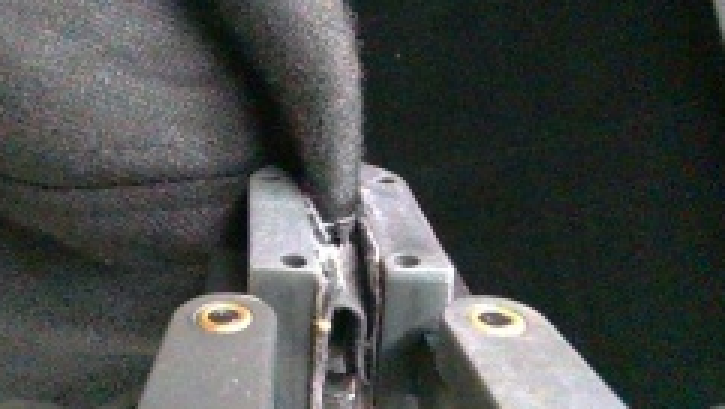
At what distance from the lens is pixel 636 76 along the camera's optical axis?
1.131 meters

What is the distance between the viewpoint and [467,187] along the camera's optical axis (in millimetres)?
1282

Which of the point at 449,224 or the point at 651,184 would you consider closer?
the point at 651,184

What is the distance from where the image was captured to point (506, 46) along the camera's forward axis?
1211mm

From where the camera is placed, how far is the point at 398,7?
50.50 inches

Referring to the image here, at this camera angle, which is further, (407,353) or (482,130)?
(482,130)

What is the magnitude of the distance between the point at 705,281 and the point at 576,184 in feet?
0.804

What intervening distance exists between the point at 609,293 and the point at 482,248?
226mm

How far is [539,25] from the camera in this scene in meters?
1.181

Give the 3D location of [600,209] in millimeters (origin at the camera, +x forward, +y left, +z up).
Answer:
(1189, -401, -6)

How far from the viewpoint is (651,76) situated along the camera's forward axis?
3.678 feet

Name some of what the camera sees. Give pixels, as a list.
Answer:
- dark cloth (7, 127)

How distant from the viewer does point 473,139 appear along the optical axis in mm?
1261

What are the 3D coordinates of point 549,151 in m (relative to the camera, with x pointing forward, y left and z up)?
(1.208, -0.323, 0.094)

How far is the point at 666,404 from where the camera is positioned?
3.928 feet

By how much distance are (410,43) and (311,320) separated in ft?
4.095

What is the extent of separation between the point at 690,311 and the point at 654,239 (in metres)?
0.129

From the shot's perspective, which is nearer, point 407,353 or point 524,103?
point 407,353
